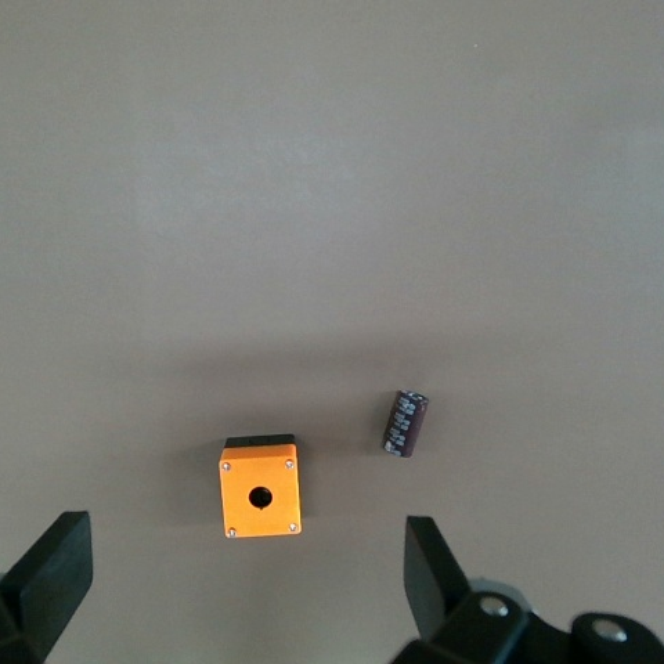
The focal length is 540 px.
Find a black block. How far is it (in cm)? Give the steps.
Location: (403, 422)
Opposite edges: (393, 454), (415, 392)
Apparent size = sqrt((415 - 393)**2 + (454 - 392)**2) = 66 px
Physical size ~ 6.6 cm
Distance from the camera = focal length * physical size / apparent size = 540 * 6.6 / 66 = 54.0 cm
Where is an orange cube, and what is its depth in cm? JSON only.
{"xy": [260, 487], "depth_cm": 50.3}
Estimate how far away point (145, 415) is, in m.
0.547
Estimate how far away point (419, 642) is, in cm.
8.9
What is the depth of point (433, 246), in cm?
52.2
